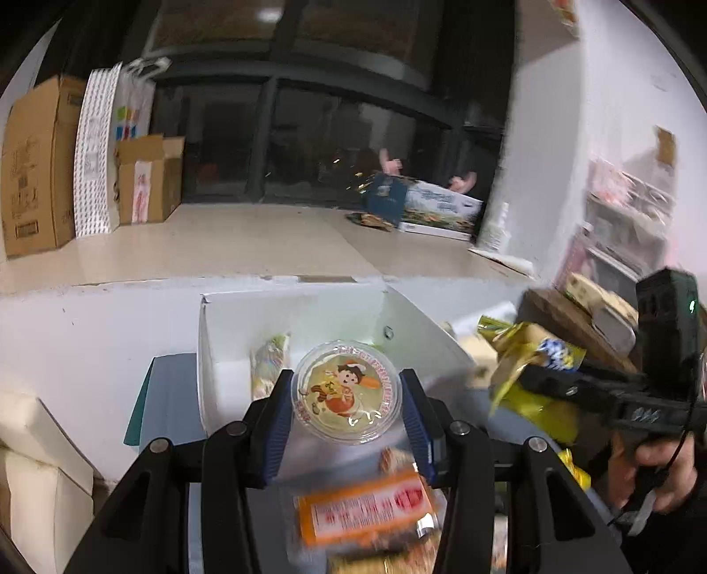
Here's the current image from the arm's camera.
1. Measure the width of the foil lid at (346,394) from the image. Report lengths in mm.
46 mm
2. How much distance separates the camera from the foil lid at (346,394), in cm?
11.1 cm
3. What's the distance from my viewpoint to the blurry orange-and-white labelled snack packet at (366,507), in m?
0.202 m
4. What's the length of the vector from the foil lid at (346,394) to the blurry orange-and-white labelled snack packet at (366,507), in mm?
177 mm
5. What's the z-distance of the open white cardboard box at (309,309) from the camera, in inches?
15.6 in
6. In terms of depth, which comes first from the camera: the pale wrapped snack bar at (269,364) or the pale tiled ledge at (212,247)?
The pale wrapped snack bar
